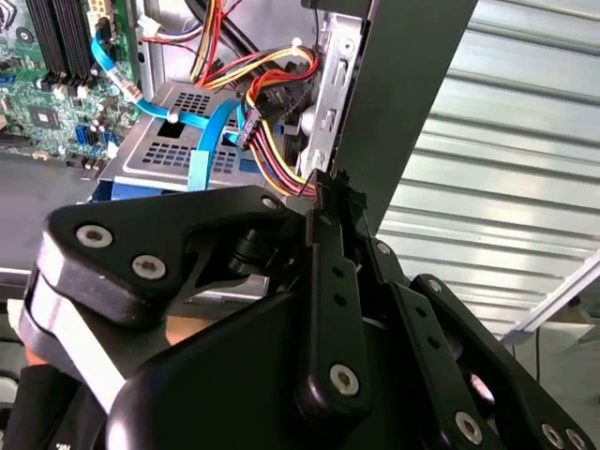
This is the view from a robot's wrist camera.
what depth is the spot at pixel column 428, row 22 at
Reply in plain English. Around 13.7 centimeters.
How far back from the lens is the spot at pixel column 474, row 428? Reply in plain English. Looks like 6.8 centimeters.
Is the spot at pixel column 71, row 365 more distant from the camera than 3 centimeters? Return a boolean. true
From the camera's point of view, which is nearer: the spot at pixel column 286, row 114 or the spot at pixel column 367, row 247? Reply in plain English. The spot at pixel column 367, row 247 is closest.
